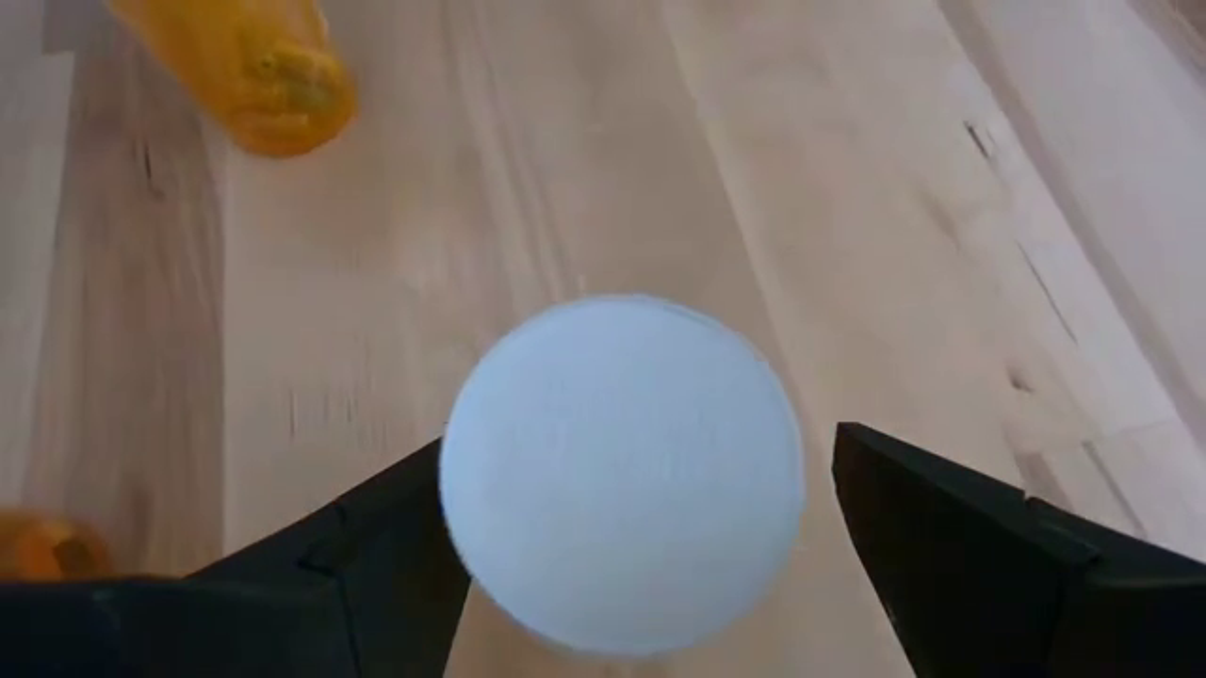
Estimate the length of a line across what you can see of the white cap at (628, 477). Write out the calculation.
True size ≈ 4.4 cm
Endpoints: (440, 477), (803, 477)
Size in the image = 803 - 440 = 363 px
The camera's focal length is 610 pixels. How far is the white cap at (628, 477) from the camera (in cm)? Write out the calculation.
Depth = focal length · true size / size in the image = 610 · 4.4 / 363 = 7.4 cm
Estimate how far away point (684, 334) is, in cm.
8.0
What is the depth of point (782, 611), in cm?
12.8
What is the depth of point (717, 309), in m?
0.155
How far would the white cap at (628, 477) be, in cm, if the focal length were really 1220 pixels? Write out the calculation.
Depth = focal length · true size / size in the image = 1220 · 4.4 / 363 = 14.8 cm
